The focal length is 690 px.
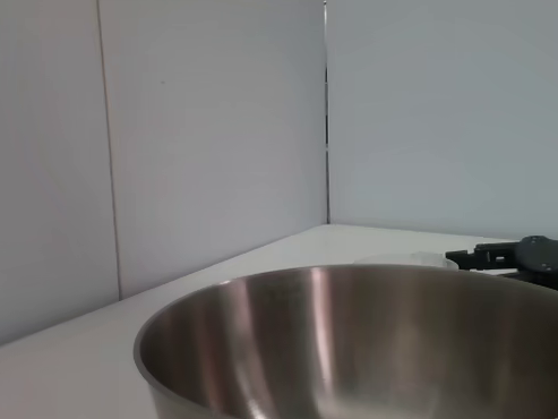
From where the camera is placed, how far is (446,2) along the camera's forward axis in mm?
855

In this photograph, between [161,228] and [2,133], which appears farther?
[161,228]

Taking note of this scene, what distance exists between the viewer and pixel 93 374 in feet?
1.640

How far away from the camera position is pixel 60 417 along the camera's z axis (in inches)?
17.22

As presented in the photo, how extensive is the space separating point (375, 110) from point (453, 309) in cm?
55.4

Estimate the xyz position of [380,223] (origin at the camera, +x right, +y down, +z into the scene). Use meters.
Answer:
(0.142, 0.020, 0.959)

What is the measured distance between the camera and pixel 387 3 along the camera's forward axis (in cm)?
89.4

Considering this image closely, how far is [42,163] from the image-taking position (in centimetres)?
58.4

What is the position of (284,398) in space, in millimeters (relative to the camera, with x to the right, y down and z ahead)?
(3, 113, 410)

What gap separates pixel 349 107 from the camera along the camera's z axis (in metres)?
0.949

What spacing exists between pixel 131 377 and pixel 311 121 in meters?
0.529

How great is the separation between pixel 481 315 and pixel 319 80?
59.6 centimetres

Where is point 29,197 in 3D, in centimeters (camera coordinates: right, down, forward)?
(-20.8, -1.0, 57.8)

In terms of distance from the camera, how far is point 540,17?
0.803 metres

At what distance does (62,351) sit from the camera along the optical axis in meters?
0.545

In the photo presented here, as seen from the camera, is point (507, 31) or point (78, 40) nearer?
point (78, 40)

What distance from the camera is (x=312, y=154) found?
3.113ft

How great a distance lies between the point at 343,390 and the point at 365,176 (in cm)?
56.4

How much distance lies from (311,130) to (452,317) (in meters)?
0.559

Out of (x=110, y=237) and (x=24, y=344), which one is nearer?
(x=24, y=344)

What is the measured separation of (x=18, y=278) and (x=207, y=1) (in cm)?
35.1

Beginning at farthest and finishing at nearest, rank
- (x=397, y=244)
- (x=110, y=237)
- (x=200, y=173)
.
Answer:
1. (x=397, y=244)
2. (x=200, y=173)
3. (x=110, y=237)

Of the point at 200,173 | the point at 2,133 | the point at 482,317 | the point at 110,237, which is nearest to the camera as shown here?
the point at 482,317
